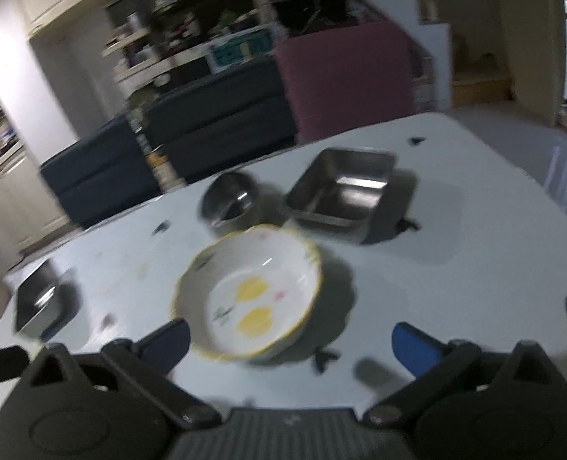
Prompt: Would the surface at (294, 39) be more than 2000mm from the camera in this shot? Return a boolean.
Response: False

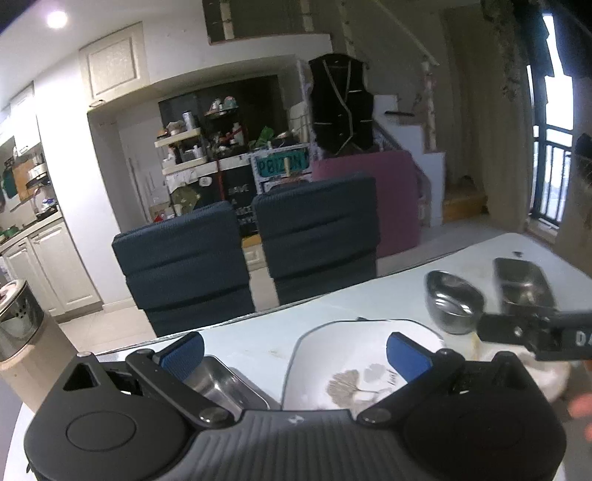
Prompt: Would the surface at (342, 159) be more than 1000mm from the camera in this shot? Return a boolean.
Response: True

